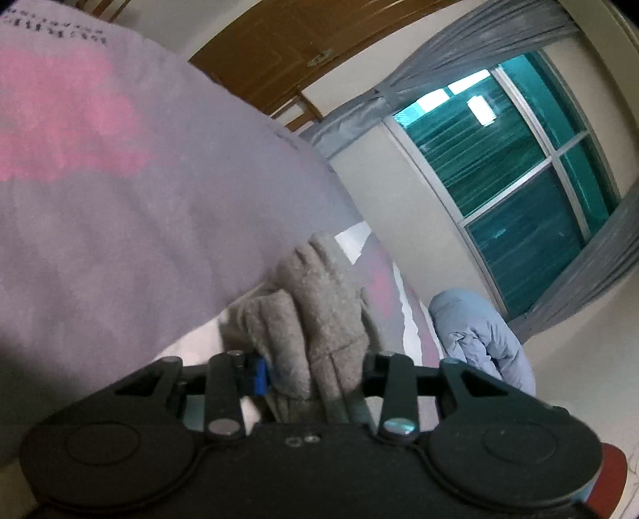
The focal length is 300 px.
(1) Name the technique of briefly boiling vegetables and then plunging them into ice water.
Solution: Blanching
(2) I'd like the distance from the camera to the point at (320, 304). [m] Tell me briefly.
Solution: It's 0.133 m away.
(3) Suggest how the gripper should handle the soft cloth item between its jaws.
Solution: Keep a firm, steady hold on the bunched fabric and lift it slowly so it doesn't slip or snag.
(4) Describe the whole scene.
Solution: A black gripper holds a bunched grey-beige cloth item over a bed with mauve, pink and white bedding. Behind it are a window with grey curtains, pale walls and a brown wooden panelled door or cupboard, all seen at a tilt. A puffy light blue-grey item sits near the far edge of the bed.
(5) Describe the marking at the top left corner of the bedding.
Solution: Small dark printed lettering
